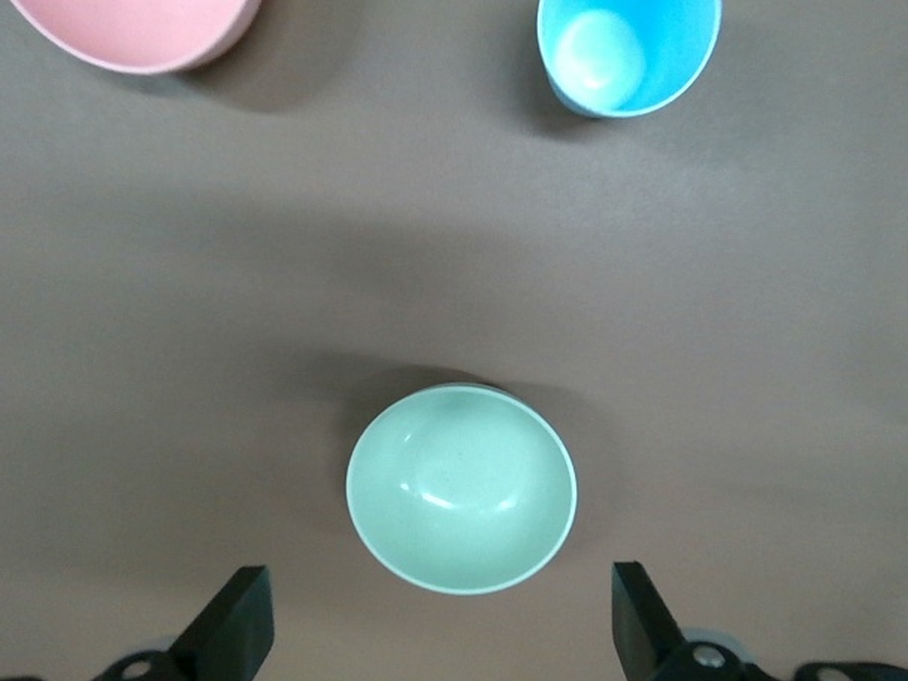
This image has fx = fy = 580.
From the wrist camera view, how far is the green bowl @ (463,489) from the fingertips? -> 0.222 m
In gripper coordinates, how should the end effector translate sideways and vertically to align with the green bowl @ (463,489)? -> right 0.001 m / down 0.051 m
